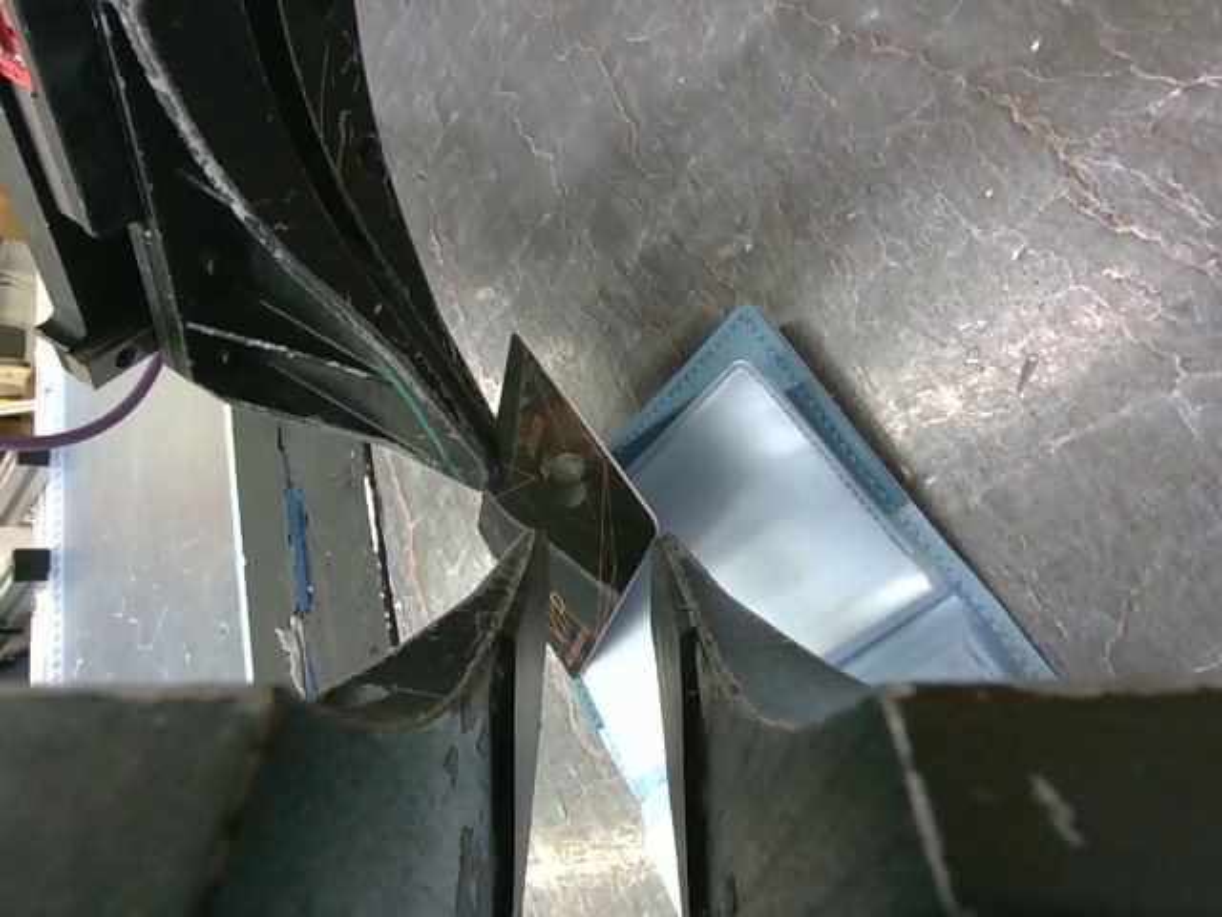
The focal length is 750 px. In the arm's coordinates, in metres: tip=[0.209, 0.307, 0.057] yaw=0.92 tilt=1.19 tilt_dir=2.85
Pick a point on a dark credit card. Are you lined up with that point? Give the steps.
Dark credit card: pixel (558, 482)
Going straight down, the gripper lands at: (724, 555)
Gap right in the picture ~ -0.022 m
Gap up in the picture ~ 0.017 m
Picture right, in the arm's axes = (cos(yaw), sin(yaw)) = (cos(0.92), sin(0.92)) = (0.606, 0.796)
Picture up, in the arm's axes = (-sin(yaw), cos(yaw)) = (-0.796, 0.606)
Move = gap right * picture right + gap up * picture up = -0.022 * (0.606, 0.796) + 0.017 * (-0.796, 0.606) = (-0.027, -0.007) m
New position = tip + move = (0.209, 0.307) + (-0.027, -0.007) = (0.182, 0.300) m
Length of the move = sqrt((-0.027)**2 + (-0.007)**2) = 0.028 m
Lined up (within 0.02 m)? 0.028 >= 0.02, so no
